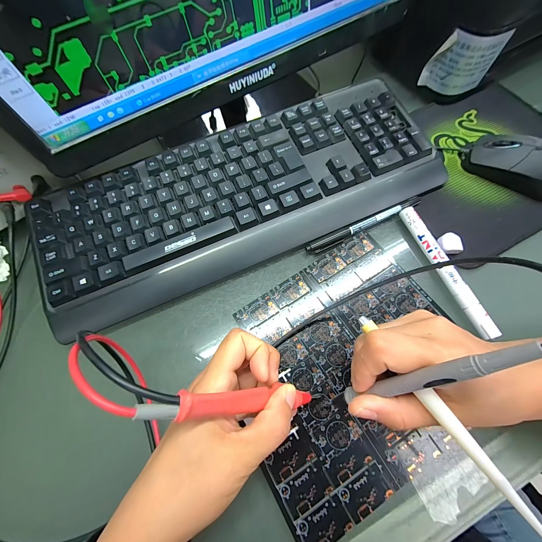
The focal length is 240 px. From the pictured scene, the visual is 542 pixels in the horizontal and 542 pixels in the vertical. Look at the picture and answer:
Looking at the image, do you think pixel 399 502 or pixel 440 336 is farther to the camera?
pixel 399 502

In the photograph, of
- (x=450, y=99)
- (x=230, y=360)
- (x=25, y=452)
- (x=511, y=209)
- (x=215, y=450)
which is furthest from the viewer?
(x=450, y=99)

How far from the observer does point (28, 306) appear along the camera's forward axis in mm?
260

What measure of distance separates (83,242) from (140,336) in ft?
0.360

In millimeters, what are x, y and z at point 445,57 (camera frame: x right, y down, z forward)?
(212, -259, 294)

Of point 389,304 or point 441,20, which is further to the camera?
point 441,20

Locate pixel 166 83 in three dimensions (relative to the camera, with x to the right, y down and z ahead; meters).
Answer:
(-0.099, -0.177, 0.229)

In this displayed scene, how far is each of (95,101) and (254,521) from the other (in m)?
0.373

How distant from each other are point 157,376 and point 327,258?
204 mm

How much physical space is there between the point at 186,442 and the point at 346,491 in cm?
13.4

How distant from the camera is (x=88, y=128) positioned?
0.222m

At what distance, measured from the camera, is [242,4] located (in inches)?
8.49

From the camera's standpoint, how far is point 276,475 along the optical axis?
188 millimetres

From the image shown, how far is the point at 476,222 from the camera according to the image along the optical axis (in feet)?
0.871

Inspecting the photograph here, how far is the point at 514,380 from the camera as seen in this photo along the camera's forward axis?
5.74 inches

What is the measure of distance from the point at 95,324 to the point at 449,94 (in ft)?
1.666

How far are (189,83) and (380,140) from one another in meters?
0.209

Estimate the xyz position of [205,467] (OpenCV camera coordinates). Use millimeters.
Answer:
(-35, 107, 132)

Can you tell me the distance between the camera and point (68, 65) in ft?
0.622

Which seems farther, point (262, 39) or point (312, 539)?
point (262, 39)

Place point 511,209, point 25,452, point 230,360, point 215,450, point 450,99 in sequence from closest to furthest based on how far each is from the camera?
point 215,450, point 230,360, point 25,452, point 511,209, point 450,99

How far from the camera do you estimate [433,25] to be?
0.290m

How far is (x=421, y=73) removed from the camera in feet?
1.045
